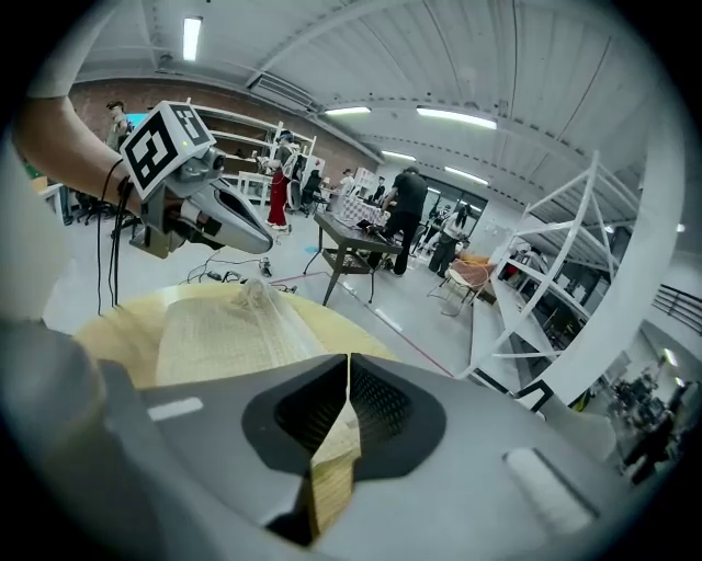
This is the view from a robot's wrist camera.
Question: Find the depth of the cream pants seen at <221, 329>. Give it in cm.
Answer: Its depth is about 17.8 centimeters.

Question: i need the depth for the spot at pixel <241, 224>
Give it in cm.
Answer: I'd say 15.3 centimeters.

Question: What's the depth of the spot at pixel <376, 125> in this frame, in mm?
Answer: Roughly 3566 millimeters from the viewpoint.

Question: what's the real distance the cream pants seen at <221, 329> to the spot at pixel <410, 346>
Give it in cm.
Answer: I get 146.9 centimeters.

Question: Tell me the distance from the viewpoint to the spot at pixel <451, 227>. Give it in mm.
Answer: Close to 3034 millimeters.

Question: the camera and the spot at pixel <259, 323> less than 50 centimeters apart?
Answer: Yes

